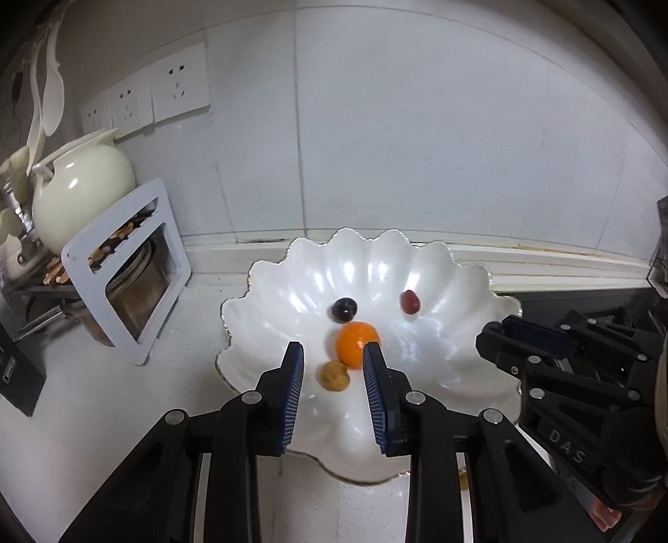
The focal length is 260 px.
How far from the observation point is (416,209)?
13.02 inches

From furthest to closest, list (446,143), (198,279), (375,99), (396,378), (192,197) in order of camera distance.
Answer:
1. (198,279)
2. (192,197)
3. (446,143)
4. (375,99)
5. (396,378)

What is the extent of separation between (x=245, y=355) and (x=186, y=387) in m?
0.098

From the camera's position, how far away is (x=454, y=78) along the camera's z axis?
8.63 inches

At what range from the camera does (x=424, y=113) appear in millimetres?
252

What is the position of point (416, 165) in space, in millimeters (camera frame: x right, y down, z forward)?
(102, -132, 294)

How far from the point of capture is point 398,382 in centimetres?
8.8

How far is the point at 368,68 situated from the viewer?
8.80 inches

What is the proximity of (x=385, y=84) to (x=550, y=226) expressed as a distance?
348 millimetres

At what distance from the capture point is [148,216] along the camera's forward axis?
0.265m

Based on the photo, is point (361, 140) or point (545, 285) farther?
point (545, 285)

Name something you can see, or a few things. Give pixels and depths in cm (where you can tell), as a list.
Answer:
- cream teapot (80,184)
- yellow-brown fruit (334,376): 20.8 cm
- dark grape (345,310): 27.7 cm
- red grape (409,301): 29.6 cm
- white scalloped bowl (441,265): 30.3 cm

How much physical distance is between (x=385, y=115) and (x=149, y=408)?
415 millimetres

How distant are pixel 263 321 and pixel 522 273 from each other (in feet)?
1.355

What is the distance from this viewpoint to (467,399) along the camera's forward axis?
19.2 centimetres

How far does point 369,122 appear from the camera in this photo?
0.866 ft

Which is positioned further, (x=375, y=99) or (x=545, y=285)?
(x=545, y=285)

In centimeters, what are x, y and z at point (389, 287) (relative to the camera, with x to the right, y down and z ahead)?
(6.9, 1.9, 31.9)
